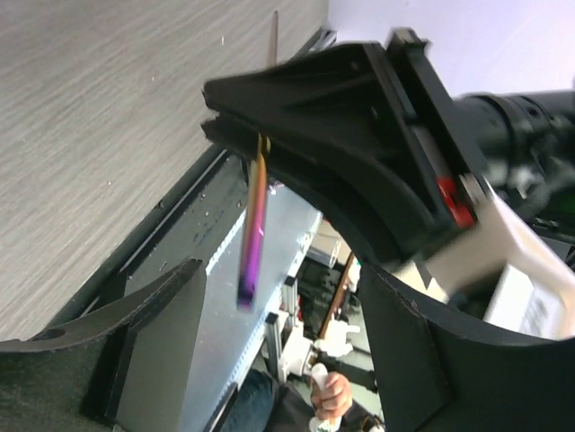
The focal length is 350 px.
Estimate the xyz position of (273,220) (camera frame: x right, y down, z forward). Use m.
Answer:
(-0.029, 0.004, 0.695)

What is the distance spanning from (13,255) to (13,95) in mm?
99

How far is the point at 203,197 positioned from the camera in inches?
16.71

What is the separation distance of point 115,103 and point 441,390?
0.28m

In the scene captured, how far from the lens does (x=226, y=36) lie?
1.226ft

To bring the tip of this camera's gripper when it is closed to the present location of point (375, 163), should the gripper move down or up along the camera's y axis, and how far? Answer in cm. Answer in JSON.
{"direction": "up", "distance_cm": 3.9}

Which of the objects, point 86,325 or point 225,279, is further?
point 225,279

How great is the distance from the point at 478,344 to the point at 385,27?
0.73 meters

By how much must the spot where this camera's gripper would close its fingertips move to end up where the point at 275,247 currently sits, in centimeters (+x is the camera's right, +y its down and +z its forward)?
(-2.5, 4.7, 61.7)

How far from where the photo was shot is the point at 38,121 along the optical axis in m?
0.21

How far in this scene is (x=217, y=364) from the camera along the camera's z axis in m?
0.65

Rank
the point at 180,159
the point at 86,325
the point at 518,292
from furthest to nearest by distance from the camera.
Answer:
1. the point at 180,159
2. the point at 518,292
3. the point at 86,325

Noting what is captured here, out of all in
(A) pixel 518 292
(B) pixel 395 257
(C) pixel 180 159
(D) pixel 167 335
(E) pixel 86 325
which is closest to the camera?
(E) pixel 86 325

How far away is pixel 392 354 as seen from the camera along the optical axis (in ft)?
0.33

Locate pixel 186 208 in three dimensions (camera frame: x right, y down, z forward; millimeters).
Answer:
(-115, -11, 399)

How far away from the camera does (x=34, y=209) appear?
228mm

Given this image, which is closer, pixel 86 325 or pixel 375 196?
pixel 86 325

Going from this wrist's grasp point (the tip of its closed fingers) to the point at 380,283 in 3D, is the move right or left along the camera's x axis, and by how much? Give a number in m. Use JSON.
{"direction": "right", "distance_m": 0.032}

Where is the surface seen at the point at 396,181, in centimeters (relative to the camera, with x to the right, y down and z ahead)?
(4.1, -1.4, 13.3)

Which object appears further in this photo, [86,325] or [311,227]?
[311,227]

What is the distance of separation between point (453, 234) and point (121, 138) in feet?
0.83

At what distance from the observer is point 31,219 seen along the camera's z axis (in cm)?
22.8

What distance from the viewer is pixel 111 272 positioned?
0.32 metres

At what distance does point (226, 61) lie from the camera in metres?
0.39

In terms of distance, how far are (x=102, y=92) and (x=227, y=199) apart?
0.25 meters

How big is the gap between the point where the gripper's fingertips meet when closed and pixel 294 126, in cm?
5.8

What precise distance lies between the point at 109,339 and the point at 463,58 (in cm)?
74.1
